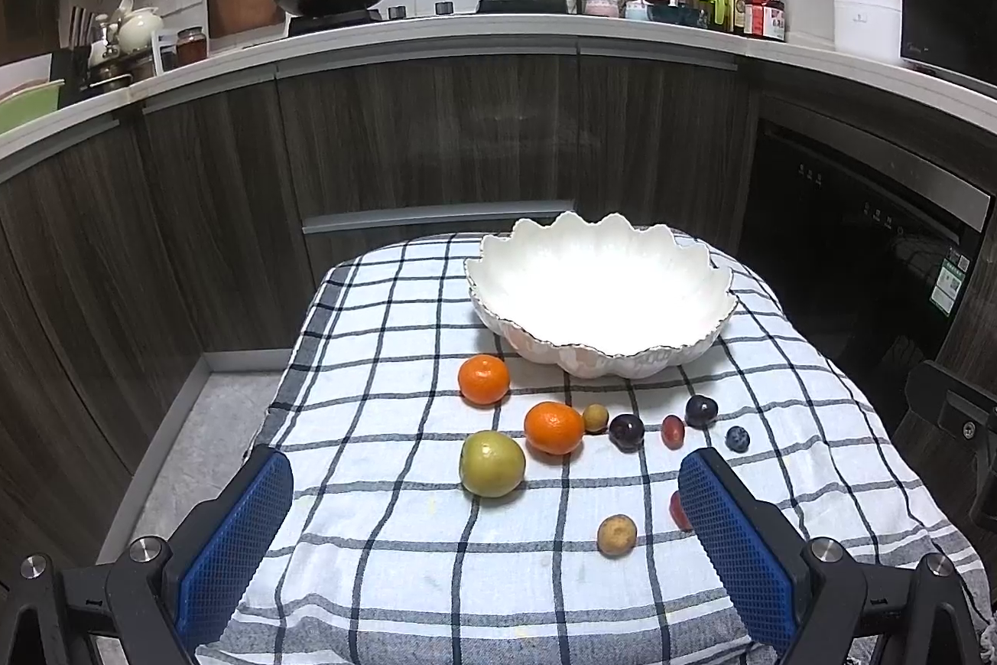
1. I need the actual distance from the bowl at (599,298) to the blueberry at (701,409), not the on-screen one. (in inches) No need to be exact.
~8 inches.
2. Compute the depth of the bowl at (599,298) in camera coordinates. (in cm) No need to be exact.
~53 centimetres.
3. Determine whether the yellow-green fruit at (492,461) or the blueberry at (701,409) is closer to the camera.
The yellow-green fruit.
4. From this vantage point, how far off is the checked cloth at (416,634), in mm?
~231 millimetres.
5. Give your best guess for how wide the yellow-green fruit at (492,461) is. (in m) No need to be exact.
~0.04 metres.
